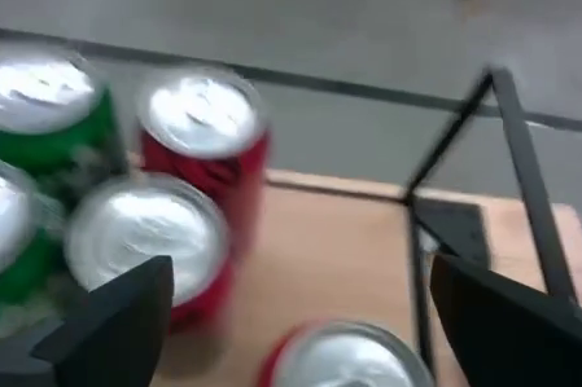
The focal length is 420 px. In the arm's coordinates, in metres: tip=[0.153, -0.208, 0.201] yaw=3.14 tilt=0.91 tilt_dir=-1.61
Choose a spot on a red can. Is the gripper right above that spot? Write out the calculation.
Red can: pixel (353, 383)
Going straight down, the gripper lands at: (294, 330)
Gap right in the picture: about 0.019 m
Gap up in the picture: about -0.018 m
Picture right, in the arm's axes = (cos(yaw), sin(yaw)) = (cos(3.14), sin(3.14)) = (-1.000, 0.002)
Picture up, in the arm's axes = (-sin(yaw), cos(yaw)) = (-0.002, -1.000)
Move = gap right * picture right + gap up * picture up = 0.019 * (-1.000, 0.002) + (-0.018) * (-0.002, -1.000) = (-0.019, 0.018) m
Goal = tip + move = (0.153, -0.208) + (-0.019, 0.018) = (0.134, -0.190) m
Length of the move = sqrt((-0.019)^2 + 0.018^2) = 0.026 m
Lined up (within 0.02 m)? 0.026 >= 0.02, so no
